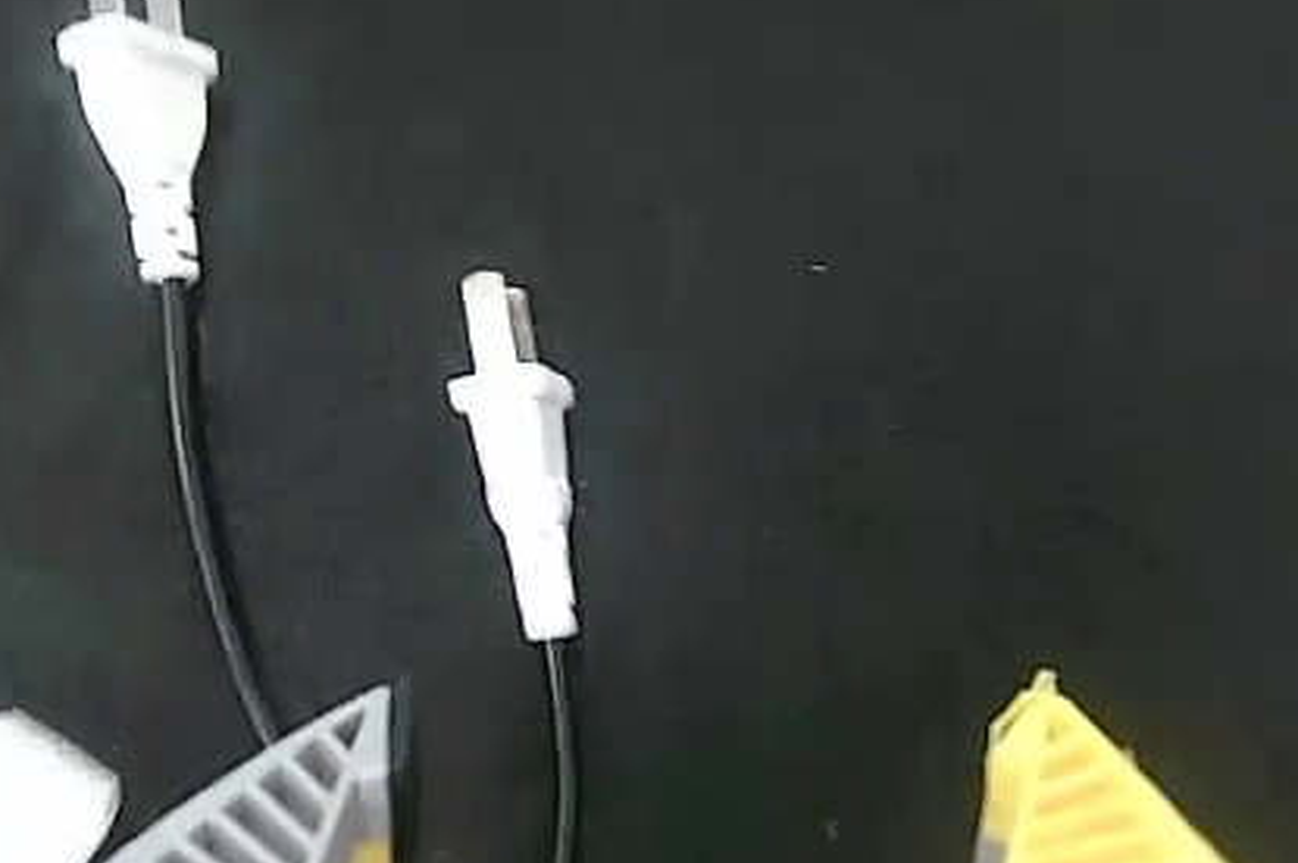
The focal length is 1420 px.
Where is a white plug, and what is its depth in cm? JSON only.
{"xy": [148, 76], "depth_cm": 21.7}
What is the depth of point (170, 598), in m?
0.20
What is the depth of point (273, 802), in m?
0.11
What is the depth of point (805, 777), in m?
0.21
